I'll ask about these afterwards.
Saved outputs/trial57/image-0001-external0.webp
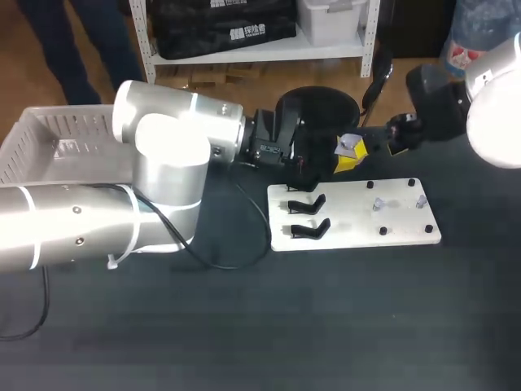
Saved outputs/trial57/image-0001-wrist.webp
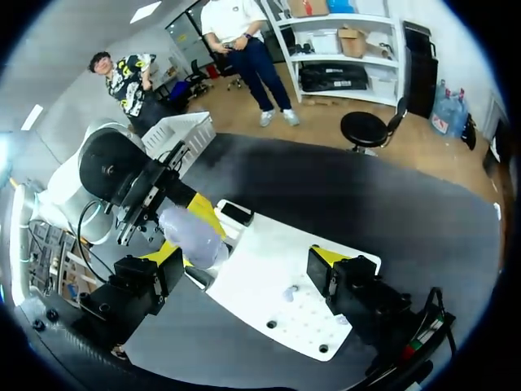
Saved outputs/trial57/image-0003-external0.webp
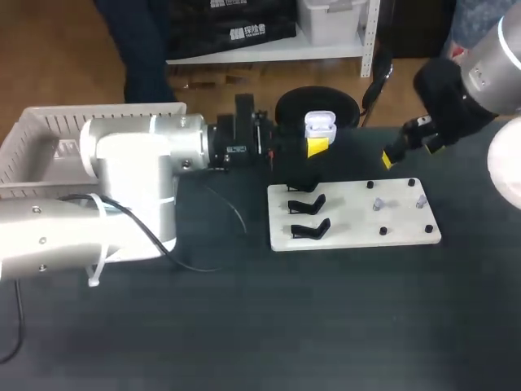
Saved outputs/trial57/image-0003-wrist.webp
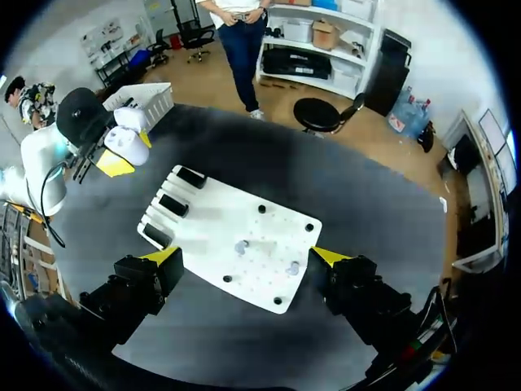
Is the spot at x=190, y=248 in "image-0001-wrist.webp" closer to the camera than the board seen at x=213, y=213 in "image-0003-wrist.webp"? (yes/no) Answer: yes
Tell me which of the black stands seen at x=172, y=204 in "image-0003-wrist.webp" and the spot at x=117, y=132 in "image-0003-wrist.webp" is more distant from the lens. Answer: the black stands seen at x=172, y=204 in "image-0003-wrist.webp"
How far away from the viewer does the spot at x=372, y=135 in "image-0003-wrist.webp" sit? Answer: 128.8 centimeters
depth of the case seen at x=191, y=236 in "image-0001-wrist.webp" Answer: 11.1 centimeters
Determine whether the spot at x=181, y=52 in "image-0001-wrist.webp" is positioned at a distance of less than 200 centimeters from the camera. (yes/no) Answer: no
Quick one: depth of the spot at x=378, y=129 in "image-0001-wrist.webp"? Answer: 76.7 centimeters
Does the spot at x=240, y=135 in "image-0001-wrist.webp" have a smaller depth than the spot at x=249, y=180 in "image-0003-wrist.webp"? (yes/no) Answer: no
